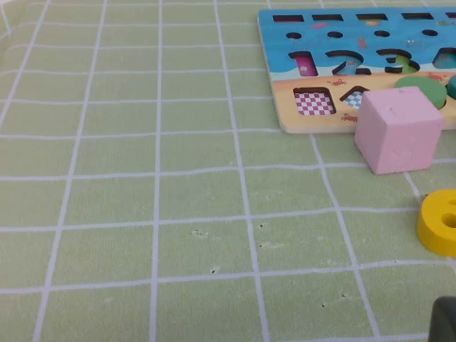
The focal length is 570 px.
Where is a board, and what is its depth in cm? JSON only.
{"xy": [327, 55], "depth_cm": 44.0}
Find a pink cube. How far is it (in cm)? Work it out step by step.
Position in the image: (399, 130)
Edges: (355, 134), (443, 125)
Apparent span = sqrt((443 - 355)^2 + (134 - 125)^2) = 88 px
Real span ≈ 5.1 cm
Depth = focal length * real span / apparent span = 570 * 5.1 / 88 = 33.0 cm
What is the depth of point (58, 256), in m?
0.277
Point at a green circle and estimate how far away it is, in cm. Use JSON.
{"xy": [431, 88], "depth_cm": 38.7}
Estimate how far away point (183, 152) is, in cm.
34.4
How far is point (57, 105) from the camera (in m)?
0.380
